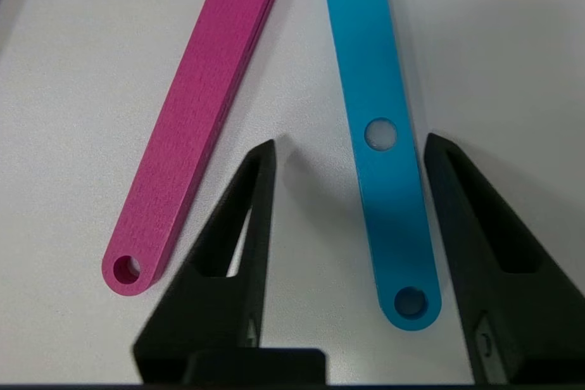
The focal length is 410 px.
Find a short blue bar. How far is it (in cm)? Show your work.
Position in the image: (392, 220)
Edges: (351, 141), (413, 130)
Apparent size = √((413 − 351)² + (141 − 130)²) = 63 px
Actual size ≈ 1.9 cm
Distance from the camera = focal length × actual size ÷ apparent size = 410 × 1.9 ÷ 63 = 12.4 cm
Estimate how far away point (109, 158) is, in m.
0.138
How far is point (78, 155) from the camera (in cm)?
13.9
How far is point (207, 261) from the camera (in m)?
0.100
